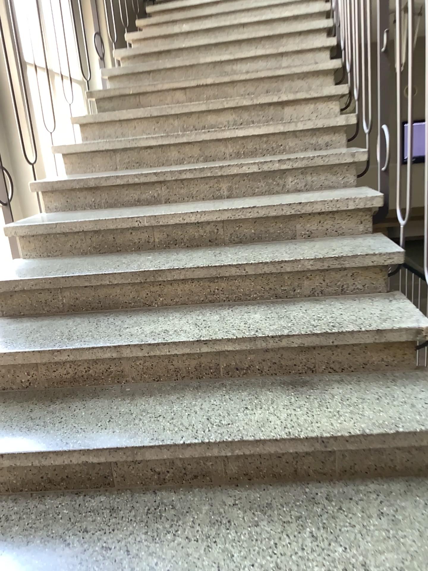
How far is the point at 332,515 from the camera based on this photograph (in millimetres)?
1161

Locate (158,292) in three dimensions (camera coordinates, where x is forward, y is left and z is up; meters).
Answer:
(1.81, 0.21, -0.05)

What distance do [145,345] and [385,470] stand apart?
0.79 metres

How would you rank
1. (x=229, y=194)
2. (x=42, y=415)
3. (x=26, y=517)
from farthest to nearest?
(x=229, y=194) → (x=42, y=415) → (x=26, y=517)

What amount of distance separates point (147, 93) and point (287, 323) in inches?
82.0

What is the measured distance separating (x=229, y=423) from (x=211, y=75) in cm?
248

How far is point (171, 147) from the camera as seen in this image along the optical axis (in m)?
2.58

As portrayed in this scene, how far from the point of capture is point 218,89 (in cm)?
294

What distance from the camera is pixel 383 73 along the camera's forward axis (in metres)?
1.84

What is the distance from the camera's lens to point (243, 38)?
3438mm

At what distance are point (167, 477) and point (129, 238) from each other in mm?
1072

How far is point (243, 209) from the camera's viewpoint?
2.02 metres

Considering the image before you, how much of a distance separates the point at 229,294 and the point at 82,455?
77cm

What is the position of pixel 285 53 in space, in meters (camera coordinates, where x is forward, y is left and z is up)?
(3.19, -0.48, 1.51)

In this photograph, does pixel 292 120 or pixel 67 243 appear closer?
pixel 67 243

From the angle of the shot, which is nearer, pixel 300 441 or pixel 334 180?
pixel 300 441

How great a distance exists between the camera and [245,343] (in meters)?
1.51

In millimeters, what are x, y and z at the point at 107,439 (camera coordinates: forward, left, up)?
(1289, 287, -433)

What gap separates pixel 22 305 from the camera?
6.08 ft

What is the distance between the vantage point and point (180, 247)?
204cm

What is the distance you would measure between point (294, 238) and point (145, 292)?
0.66 meters

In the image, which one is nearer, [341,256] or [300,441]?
[300,441]

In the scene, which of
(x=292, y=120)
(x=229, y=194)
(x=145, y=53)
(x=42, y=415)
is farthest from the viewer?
(x=145, y=53)
